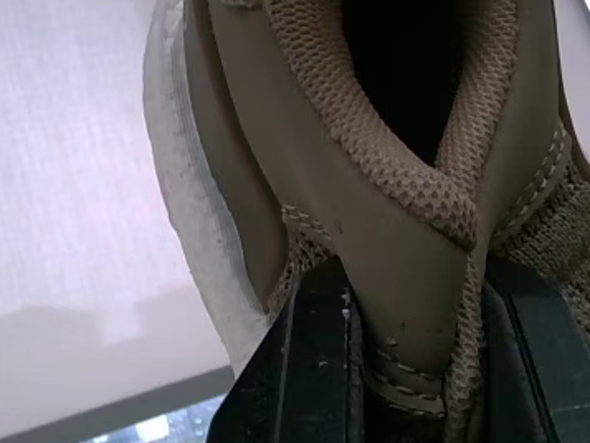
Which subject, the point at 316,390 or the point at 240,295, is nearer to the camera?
the point at 316,390

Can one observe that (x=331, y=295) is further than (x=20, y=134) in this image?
No

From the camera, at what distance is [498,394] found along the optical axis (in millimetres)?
72

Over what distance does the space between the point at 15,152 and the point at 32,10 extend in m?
0.187

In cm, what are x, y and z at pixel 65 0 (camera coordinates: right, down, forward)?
(-28.3, -27.4, 83.1)

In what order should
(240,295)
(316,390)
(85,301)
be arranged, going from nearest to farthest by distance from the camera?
(316,390) < (240,295) < (85,301)

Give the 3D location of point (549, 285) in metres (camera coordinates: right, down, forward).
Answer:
(0.031, 0.008, 0.076)

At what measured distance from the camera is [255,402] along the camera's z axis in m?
0.069

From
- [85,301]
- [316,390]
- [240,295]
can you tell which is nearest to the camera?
[316,390]

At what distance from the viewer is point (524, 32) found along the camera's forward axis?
0.077 meters

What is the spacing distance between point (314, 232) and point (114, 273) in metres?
0.700

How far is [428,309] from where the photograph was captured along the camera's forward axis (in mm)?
73

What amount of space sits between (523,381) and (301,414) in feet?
0.076

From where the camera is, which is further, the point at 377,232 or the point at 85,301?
the point at 85,301

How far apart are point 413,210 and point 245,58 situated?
28mm

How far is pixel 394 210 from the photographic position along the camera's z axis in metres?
0.069

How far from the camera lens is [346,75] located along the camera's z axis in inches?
2.86

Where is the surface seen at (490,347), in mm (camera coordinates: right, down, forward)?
(23, 15, 75)

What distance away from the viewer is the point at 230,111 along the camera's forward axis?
10.1 cm

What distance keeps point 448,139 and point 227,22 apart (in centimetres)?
3.0

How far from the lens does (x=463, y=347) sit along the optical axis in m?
0.075

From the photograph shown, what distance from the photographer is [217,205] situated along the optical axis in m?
0.118
